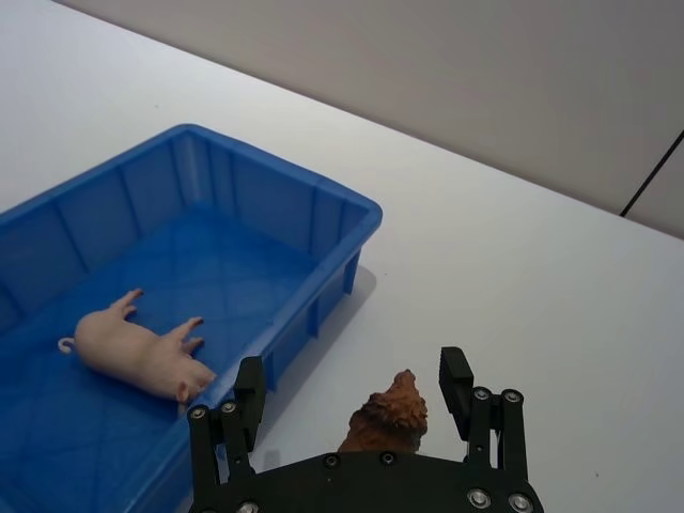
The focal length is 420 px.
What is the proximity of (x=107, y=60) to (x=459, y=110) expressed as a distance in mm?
457

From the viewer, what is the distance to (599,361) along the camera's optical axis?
299 millimetres

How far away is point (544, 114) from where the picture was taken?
418 mm

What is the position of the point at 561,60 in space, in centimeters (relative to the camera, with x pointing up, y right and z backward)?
(18.1, 20.4, -38.4)

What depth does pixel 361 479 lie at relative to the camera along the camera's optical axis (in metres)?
0.106

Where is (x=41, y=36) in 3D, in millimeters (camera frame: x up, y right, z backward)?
(304, -412, -576)

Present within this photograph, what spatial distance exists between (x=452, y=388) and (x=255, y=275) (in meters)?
0.195

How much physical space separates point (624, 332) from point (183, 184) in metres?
0.367

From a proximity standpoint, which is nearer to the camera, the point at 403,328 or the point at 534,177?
the point at 403,328

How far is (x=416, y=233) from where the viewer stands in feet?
1.234

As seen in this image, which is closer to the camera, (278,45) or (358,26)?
(358,26)

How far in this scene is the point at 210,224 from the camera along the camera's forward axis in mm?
346

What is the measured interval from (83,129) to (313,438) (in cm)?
39.9

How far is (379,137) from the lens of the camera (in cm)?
48.5

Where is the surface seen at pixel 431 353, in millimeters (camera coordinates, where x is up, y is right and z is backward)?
(-67, 63, -291)

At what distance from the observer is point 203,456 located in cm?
13.0

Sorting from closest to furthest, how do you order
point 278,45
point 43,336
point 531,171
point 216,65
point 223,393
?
1. point 223,393
2. point 43,336
3. point 531,171
4. point 278,45
5. point 216,65

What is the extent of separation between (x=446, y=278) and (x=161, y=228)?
0.764 ft

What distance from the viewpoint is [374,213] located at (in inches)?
10.84

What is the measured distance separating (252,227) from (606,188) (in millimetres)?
358

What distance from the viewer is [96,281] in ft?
0.965

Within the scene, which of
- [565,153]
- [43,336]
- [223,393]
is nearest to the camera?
[223,393]

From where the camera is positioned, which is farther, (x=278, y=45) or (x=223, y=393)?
(x=278, y=45)
